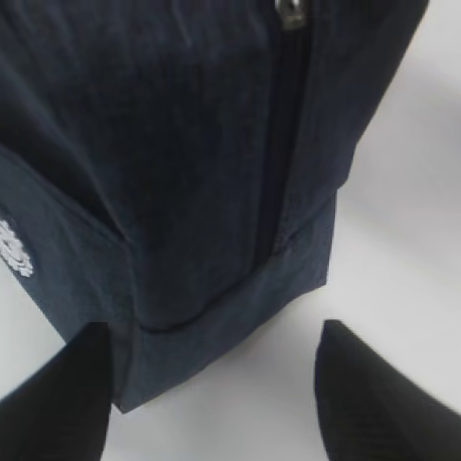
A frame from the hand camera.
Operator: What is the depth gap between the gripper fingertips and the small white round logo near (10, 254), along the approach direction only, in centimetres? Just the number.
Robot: 3.4
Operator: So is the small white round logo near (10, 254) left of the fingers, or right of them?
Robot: left
